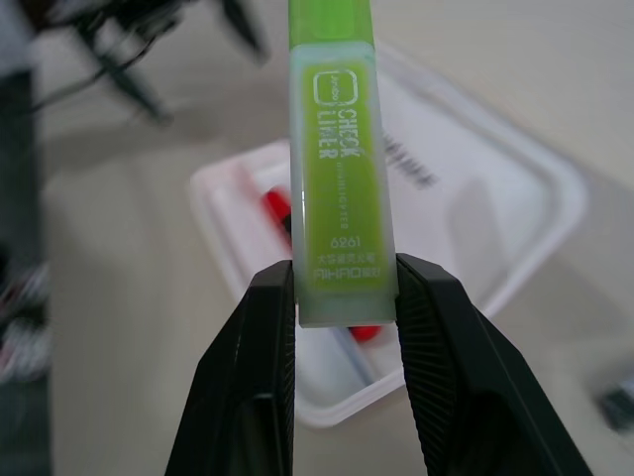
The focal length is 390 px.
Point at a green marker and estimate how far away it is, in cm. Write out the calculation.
Position in the image: (342, 149)
Opposite edges: (292, 165), (383, 159)
Span in pixels = √((383 − 292)² + (165 − 159)²) = 91 px
Real span ≈ 2.3 cm
Distance = focal length × real span / span in pixels = 390 × 2.3 / 91 = 9.9 cm
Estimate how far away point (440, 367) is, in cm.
6.5
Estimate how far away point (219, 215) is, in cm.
28.2
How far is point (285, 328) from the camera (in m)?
0.07
